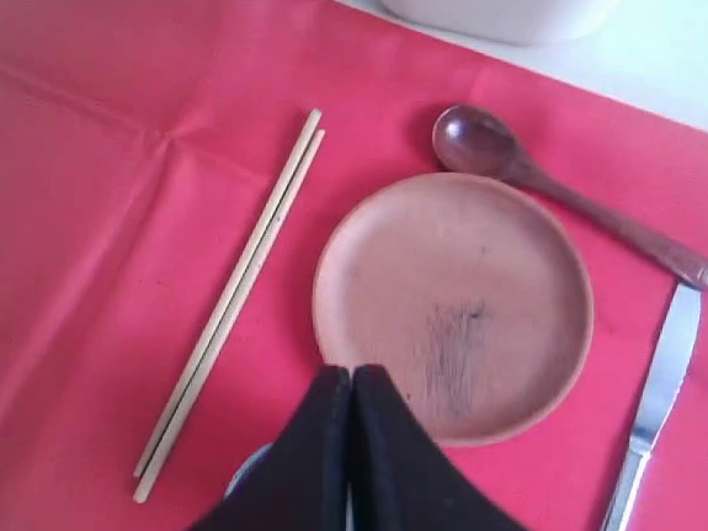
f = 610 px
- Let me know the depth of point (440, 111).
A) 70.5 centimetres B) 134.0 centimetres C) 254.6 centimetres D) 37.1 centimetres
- D
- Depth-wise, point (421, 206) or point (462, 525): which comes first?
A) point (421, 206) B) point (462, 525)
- B
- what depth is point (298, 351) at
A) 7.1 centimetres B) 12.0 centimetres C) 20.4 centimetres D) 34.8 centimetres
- D
